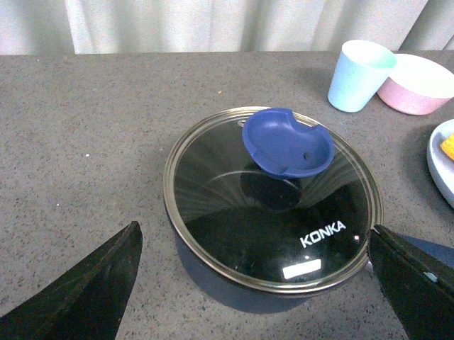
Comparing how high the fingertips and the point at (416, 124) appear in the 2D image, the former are lower.
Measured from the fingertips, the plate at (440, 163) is 38.0 centimetres away.
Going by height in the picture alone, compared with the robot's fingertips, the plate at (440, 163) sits higher.
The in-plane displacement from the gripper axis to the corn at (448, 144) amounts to 28.2 centimetres to the right and 8.1 centimetres down.
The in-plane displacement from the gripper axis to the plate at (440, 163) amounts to 27.1 centimetres to the right and 10.1 centimetres down.
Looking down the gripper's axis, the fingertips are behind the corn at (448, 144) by 25.9 centimetres.
